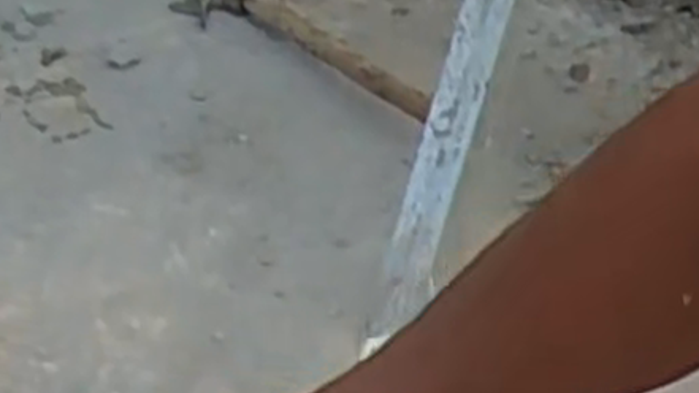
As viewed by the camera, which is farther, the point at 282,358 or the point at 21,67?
the point at 21,67

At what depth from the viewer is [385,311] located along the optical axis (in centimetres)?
81.6

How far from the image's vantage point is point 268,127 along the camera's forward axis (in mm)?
999

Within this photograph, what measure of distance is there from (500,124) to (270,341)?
0.29m

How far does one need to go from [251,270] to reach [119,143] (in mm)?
164

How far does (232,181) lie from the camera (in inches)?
36.82

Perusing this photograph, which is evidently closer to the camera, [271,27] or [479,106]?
[479,106]

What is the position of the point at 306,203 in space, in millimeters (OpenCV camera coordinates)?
(-31, 5, 922)

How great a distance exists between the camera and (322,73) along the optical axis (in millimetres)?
1030

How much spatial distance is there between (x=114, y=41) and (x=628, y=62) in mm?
445

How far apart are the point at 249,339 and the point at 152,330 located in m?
0.06

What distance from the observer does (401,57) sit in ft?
3.60

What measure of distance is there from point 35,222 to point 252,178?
0.17 metres

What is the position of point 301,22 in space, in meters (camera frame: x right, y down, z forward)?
(-0.041, -0.149, 1.082)

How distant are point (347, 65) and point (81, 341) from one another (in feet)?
1.13

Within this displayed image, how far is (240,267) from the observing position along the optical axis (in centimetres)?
86.9

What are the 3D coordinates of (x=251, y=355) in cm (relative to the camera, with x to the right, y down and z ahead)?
(-6.3, 10.1, 80.6)

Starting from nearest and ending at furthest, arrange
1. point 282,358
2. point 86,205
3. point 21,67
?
point 282,358 → point 86,205 → point 21,67

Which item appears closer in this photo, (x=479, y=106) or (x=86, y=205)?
(x=479, y=106)

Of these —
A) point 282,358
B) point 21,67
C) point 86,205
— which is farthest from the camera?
point 21,67

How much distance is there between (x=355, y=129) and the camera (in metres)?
0.98

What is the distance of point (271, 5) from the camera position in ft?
3.63

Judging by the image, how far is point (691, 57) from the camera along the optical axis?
113.2 centimetres
